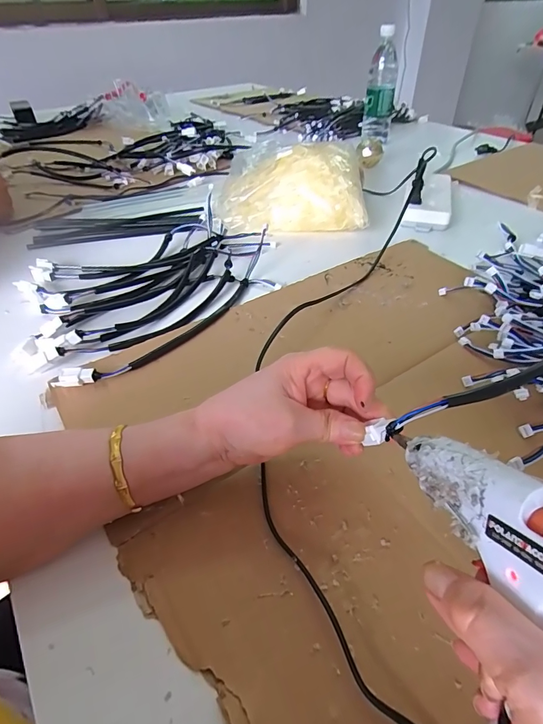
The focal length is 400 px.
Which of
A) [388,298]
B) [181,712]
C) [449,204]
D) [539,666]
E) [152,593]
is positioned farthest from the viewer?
[449,204]

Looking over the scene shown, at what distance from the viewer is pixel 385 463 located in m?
0.314

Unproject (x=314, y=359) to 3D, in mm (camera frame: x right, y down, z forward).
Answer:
(28, -2, 259)

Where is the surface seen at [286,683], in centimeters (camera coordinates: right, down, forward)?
(0.8, 17.3, 21.3)

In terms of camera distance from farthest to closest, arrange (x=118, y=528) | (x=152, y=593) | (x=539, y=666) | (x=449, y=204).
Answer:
(x=449, y=204), (x=118, y=528), (x=152, y=593), (x=539, y=666)

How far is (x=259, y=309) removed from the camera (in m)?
0.469

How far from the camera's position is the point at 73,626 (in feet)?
0.784

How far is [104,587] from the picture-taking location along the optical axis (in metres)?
0.254

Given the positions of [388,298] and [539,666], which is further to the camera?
[388,298]

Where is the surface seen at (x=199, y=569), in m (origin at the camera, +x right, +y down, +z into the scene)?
(-0.046, 0.132, 0.253)

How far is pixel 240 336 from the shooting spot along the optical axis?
43.1cm

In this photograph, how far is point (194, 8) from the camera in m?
1.995

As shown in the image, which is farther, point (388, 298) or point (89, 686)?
point (388, 298)

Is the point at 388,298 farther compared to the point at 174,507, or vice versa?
the point at 388,298

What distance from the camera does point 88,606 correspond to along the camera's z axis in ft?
0.809

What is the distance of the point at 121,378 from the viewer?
0.386m

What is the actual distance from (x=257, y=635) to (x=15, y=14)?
90.69 inches

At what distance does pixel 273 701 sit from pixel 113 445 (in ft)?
0.551

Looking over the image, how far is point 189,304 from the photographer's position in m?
0.480

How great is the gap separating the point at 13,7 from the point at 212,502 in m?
2.206

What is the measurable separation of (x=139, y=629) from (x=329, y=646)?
113mm

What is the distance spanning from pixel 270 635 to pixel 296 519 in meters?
0.071

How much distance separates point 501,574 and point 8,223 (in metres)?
0.816
